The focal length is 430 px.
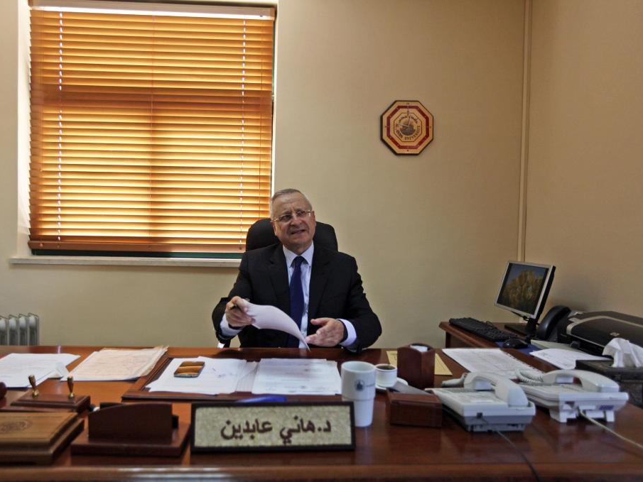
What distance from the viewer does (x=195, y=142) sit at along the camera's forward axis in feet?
9.31

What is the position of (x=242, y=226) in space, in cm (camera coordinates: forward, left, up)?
(288, 53, 10)

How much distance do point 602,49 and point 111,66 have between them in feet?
9.29

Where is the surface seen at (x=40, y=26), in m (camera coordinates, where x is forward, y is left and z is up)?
(2.73, 1.80, 1.37)

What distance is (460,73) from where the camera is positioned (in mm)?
2785

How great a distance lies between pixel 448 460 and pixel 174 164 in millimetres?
2547

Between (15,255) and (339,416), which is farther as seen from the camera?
(15,255)

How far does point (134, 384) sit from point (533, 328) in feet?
6.35

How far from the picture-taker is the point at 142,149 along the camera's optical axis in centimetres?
281

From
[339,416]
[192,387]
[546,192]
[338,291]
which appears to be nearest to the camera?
[339,416]

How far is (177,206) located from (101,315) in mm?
829

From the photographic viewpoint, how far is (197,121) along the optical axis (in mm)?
2829

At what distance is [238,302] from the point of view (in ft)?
4.23

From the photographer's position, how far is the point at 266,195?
2879mm

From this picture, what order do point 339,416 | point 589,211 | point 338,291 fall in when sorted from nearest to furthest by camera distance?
point 339,416
point 338,291
point 589,211

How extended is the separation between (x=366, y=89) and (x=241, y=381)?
7.09 ft

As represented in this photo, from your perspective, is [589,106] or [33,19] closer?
[589,106]

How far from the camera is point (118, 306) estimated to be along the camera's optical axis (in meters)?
2.70

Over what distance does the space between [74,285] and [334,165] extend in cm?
180

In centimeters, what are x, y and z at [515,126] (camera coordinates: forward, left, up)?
(282, -127, 75)

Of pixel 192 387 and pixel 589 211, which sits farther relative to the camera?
pixel 589 211

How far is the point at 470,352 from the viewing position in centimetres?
151

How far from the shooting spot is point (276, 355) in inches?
55.0
